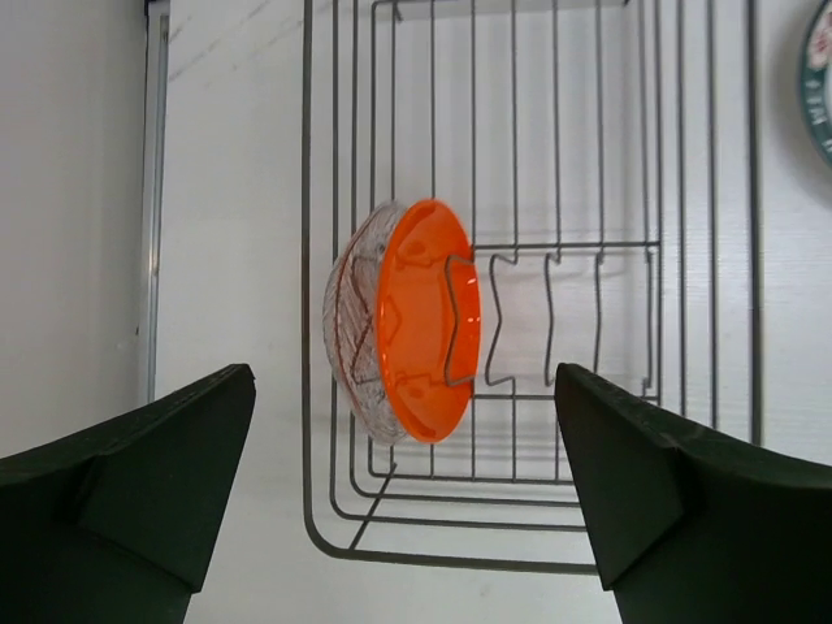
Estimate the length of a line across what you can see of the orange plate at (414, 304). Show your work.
True size ≈ 14.1 cm
Opposite edges: (428, 200), (428, 442)
Apparent size = 442 - 200 = 242 px
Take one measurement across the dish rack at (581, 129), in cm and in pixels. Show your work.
True size ≈ 34.7 cm
Opposite edges: (302, 286), (761, 286)
Apparent size = 761 - 302 = 459 px
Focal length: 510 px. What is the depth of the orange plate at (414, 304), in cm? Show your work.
Depth = focal length * true size / apparent size = 510 * 14.1 / 242 = 29.7 cm
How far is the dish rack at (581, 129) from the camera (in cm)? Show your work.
Depth = focal length * true size / apparent size = 510 * 34.7 / 459 = 38.6 cm
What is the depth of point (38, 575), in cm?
6.8
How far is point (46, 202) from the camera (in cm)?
37.4
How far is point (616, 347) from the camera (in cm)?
38.0
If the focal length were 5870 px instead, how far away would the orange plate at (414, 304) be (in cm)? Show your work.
Depth = focal length * true size / apparent size = 5870 * 14.1 / 242 = 342.0 cm
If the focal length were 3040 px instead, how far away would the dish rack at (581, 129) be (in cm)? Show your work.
Depth = focal length * true size / apparent size = 3040 * 34.7 / 459 = 229.8 cm
